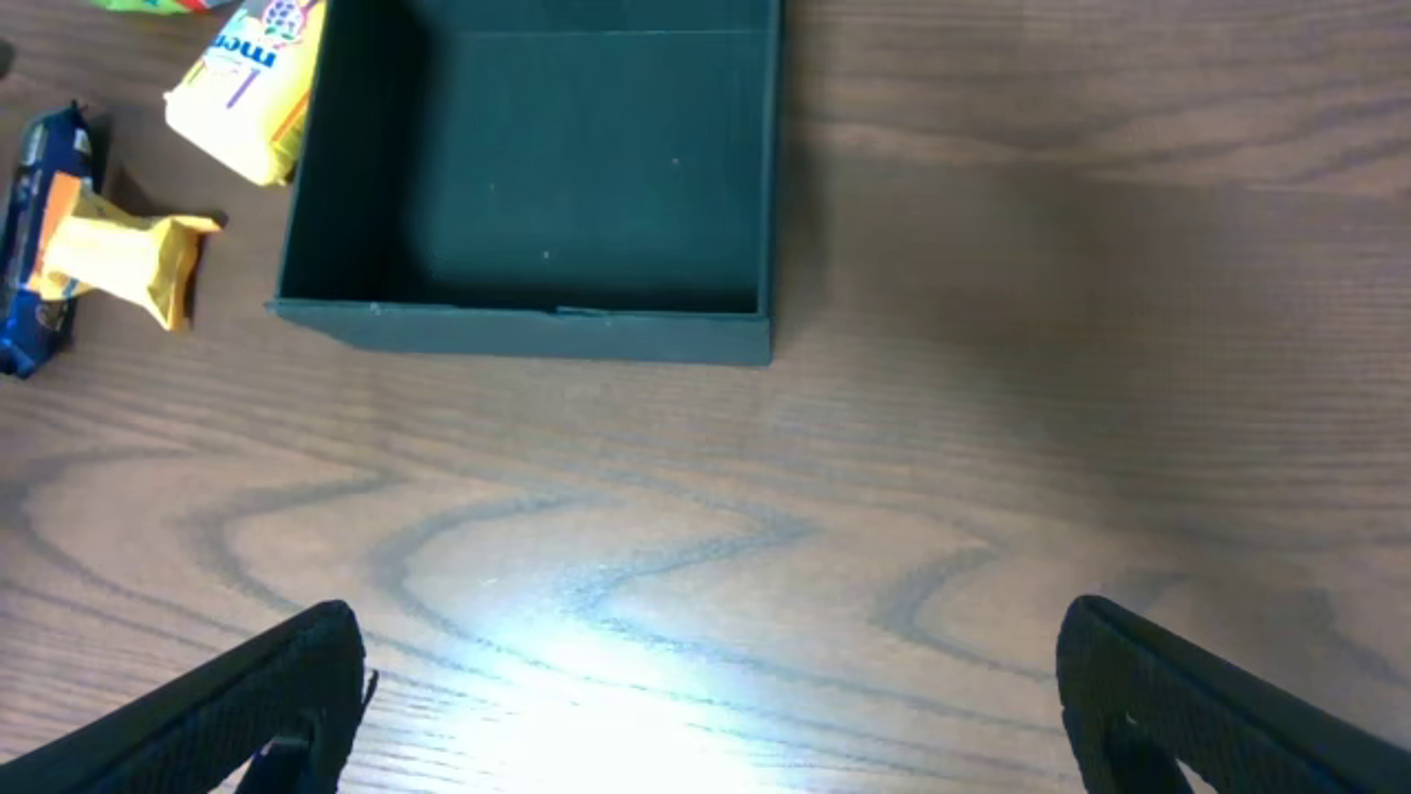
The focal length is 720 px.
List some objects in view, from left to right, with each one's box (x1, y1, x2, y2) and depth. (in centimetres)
yellow candy wrapper: [42, 174, 220, 331], 34.8 cm
yellow white snack packet: [165, 0, 326, 185], 33.1 cm
dark green box: [269, 0, 783, 364], 36.9 cm

